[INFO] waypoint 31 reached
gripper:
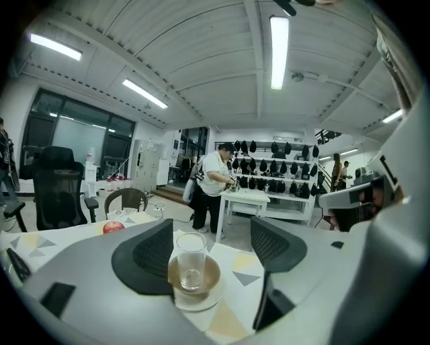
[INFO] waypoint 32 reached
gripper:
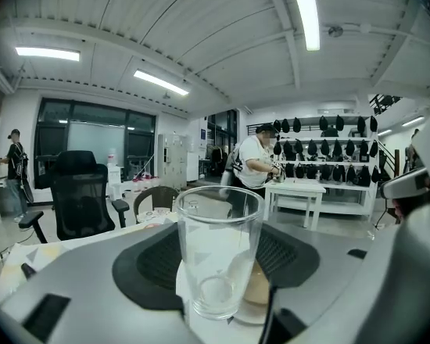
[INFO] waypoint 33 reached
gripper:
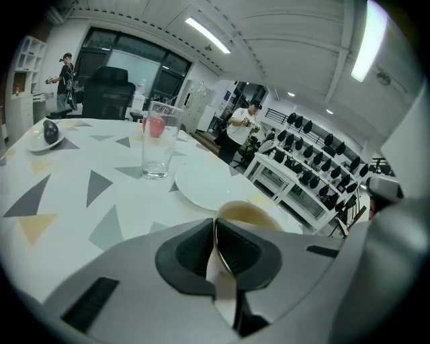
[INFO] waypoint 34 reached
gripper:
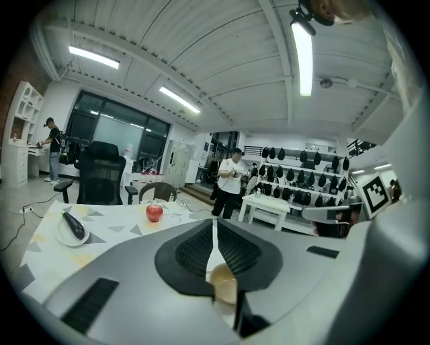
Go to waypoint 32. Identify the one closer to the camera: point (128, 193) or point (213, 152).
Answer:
Point (128, 193).
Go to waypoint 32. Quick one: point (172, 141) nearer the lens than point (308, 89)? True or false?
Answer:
False.
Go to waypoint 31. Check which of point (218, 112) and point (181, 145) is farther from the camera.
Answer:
Point (181, 145).
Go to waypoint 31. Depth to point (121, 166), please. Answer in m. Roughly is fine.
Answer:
2.9 m.
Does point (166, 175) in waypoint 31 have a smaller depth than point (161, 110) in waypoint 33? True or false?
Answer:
False.
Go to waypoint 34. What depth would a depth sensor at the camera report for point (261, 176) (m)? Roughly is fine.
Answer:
2.3 m.
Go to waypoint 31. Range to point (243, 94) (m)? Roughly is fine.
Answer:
2.1 m.
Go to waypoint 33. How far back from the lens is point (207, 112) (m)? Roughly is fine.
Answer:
3.7 m.
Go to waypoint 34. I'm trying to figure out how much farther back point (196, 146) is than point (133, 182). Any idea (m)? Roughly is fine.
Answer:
2.2 m.
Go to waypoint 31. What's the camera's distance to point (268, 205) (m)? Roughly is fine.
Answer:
2.7 m.
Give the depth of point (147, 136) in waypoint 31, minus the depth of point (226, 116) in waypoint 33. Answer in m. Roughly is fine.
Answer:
-1.6 m.
